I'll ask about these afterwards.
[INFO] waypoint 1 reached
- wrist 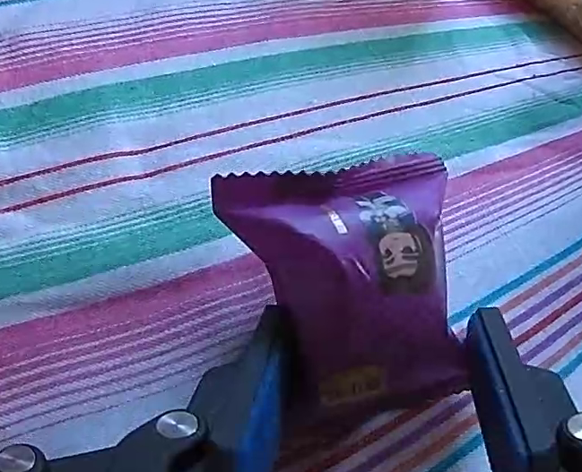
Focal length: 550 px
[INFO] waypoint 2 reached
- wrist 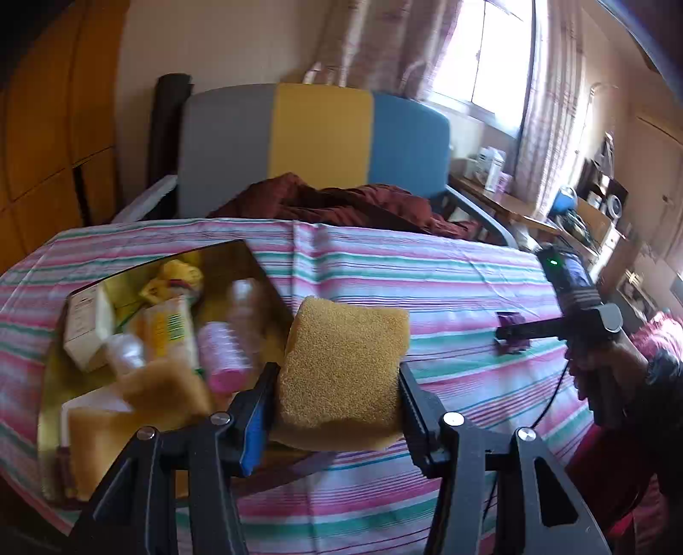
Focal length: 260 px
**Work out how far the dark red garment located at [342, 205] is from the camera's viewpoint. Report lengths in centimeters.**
Maybe 61.1 cm.

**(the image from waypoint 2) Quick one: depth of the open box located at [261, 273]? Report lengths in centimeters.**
The depth is 28.0 cm.

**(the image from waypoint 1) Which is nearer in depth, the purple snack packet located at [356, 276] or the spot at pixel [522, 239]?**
The purple snack packet located at [356, 276].

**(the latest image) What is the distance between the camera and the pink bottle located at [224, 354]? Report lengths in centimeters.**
About 21.0 cm from the camera.

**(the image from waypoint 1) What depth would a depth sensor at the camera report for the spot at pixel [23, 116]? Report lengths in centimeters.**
Maybe 14.2 cm.

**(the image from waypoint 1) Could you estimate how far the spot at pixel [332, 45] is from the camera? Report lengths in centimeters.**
Roughly 18.6 cm from the viewpoint.

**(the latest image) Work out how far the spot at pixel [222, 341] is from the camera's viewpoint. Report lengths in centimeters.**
It's about 22.2 cm away.

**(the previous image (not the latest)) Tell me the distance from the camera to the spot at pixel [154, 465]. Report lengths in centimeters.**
I'd estimate 7.3 cm.

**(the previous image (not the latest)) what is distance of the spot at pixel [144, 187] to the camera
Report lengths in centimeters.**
The spot at pixel [144, 187] sits about 14.2 cm away.

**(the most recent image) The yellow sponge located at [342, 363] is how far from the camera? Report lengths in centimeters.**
10.7 cm or so.

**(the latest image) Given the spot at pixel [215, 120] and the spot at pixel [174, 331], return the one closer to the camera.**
Looks like the spot at pixel [174, 331].

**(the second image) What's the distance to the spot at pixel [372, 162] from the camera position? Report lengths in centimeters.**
The depth is 90.9 cm.

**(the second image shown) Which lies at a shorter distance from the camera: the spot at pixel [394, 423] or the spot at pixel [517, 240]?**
Pretty sure it's the spot at pixel [394, 423].

